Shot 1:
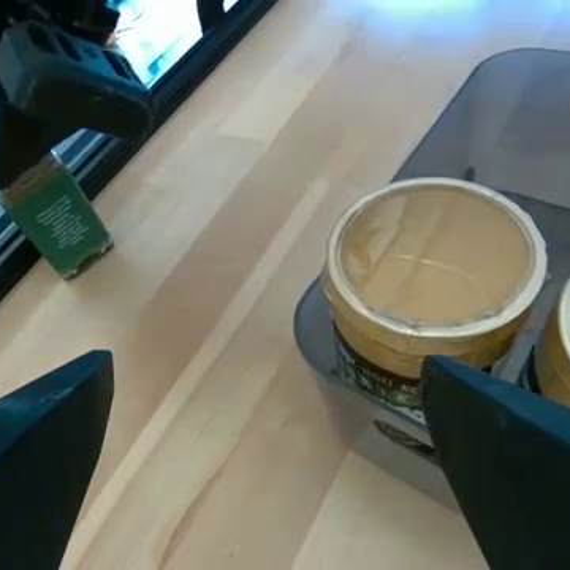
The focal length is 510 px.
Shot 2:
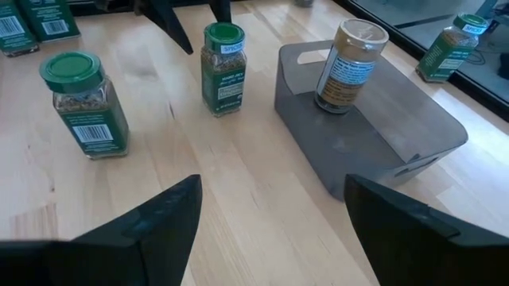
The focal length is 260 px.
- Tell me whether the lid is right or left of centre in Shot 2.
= left
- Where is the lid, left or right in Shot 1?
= right
